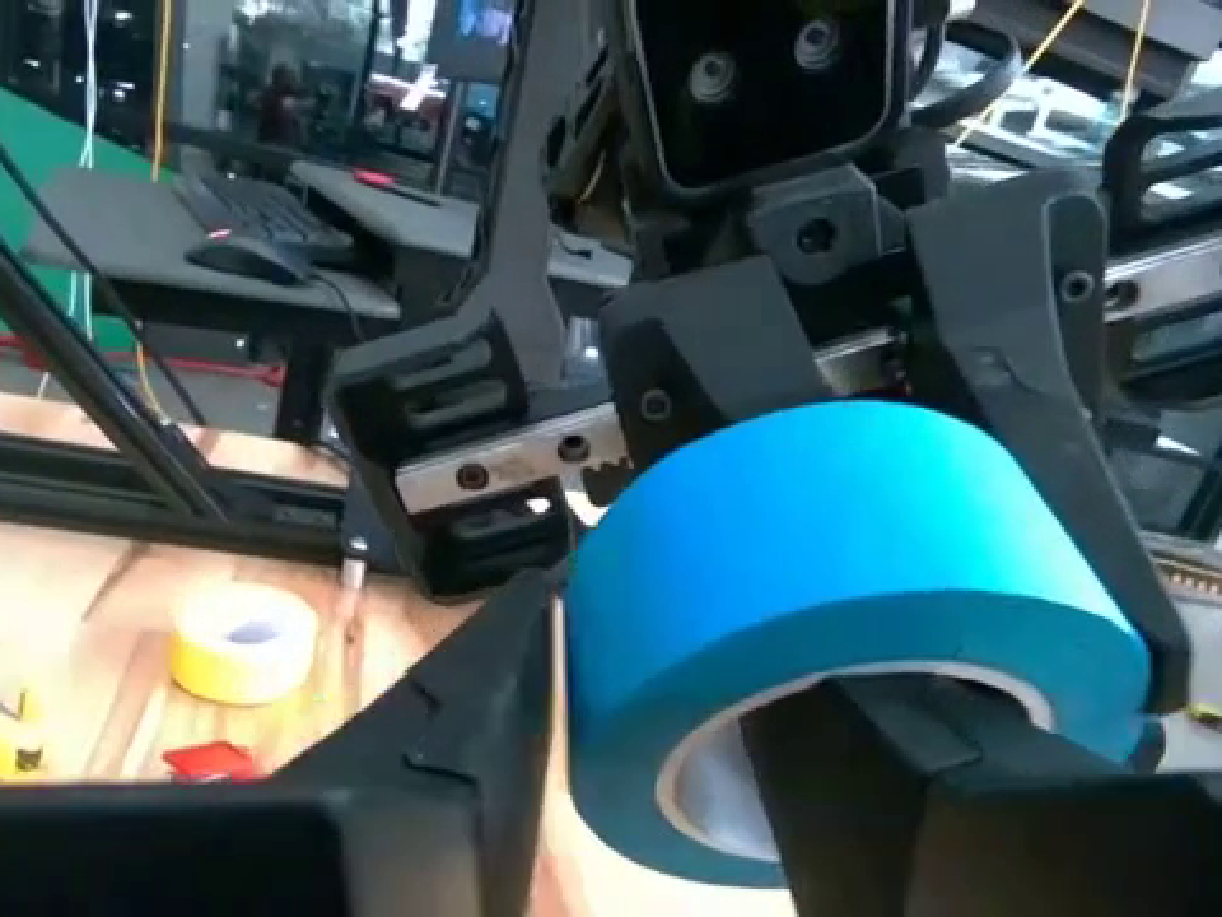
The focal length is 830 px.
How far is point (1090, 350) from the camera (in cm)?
13.5
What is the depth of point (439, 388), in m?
0.152
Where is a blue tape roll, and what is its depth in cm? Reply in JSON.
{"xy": [838, 543], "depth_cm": 7.5}
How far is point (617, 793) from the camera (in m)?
0.089
